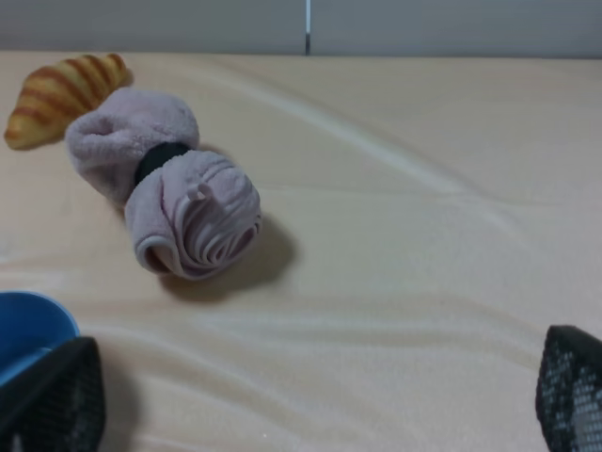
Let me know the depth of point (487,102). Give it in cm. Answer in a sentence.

Point (487,102) has a depth from the camera of 61.1 centimetres.

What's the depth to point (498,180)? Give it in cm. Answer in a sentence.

From where the picture was taken, point (498,180) is about 53.6 centimetres away.

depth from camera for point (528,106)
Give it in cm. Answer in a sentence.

Point (528,106) appears at a camera distance of 60.5 centimetres.

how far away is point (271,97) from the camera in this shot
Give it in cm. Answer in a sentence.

From the viewpoint of this photo, point (271,97) is 61.8 centimetres away.

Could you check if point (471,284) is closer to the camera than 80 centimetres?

Yes

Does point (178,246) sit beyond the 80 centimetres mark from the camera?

No

